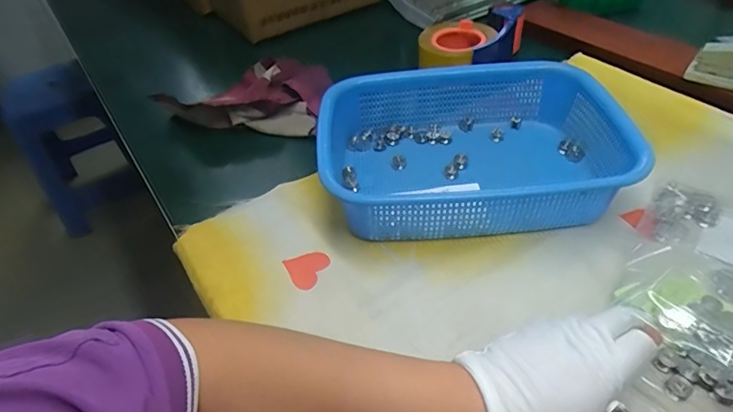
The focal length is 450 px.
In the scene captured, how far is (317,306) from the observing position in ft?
1.254

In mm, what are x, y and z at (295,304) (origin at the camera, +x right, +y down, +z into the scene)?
(-60, 84, 387)

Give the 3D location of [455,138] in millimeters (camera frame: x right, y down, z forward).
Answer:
(102, -78, 519)

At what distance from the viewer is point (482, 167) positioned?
489 mm

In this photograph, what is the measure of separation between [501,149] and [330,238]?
0.219 m

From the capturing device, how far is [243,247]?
0.439 m

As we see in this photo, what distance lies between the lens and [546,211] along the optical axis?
0.396 m

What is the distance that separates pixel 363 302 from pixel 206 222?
0.621 feet

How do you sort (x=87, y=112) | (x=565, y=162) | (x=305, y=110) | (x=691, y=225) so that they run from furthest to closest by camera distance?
(x=87, y=112) > (x=305, y=110) > (x=565, y=162) > (x=691, y=225)

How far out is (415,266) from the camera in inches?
15.76

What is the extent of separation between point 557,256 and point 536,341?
0.133 m

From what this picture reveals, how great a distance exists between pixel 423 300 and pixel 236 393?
0.166 meters

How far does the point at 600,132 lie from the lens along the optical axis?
0.440m

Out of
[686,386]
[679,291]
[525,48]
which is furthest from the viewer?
[525,48]

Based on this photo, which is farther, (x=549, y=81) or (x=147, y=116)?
(x=147, y=116)

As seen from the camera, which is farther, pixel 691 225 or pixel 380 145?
pixel 380 145

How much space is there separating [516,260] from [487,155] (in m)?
0.146

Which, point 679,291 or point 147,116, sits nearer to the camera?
point 679,291

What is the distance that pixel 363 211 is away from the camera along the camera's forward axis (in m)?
0.381

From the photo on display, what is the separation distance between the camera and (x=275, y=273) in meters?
0.409

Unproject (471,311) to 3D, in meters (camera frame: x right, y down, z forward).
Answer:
(0.084, 0.084, 0.362)

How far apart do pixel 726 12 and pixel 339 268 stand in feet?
2.642

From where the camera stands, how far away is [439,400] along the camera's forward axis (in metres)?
0.256
